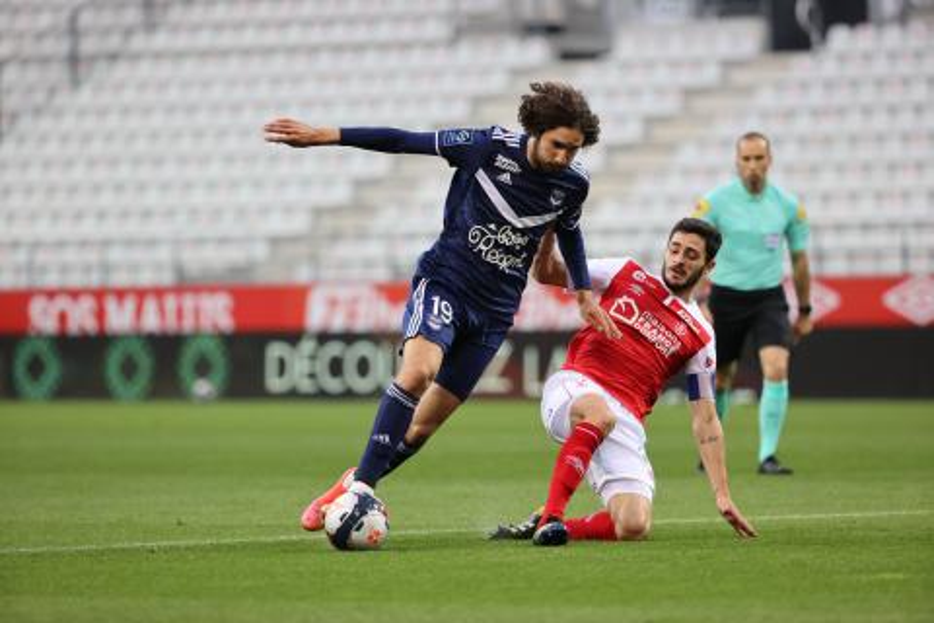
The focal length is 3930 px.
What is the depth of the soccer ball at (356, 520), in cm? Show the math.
Opposite edges: (323, 520), (388, 521)
Actual size ≈ 26.5 cm
Size in pixels = √((388 − 323)² + (521 − 520)²) = 65 px
Depth = focal length × actual size ÷ size in pixels = 3930 × 26.5 ÷ 65 = 1602.2 cm
